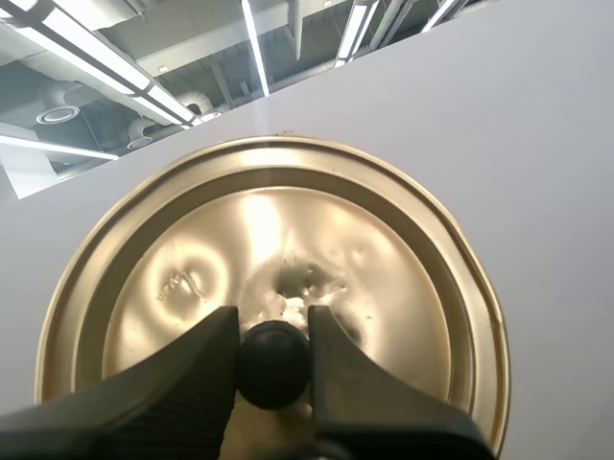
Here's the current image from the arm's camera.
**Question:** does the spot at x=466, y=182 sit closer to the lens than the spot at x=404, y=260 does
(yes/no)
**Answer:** No.

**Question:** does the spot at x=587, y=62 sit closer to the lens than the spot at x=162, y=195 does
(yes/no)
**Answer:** No.

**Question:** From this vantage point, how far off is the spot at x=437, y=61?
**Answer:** ~12.5 inches.

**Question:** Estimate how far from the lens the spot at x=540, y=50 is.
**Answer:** ~12.6 inches.

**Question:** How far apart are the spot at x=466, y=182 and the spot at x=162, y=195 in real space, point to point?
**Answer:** ~9.0 inches.

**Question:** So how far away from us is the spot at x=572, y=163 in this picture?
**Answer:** ~11.3 inches.

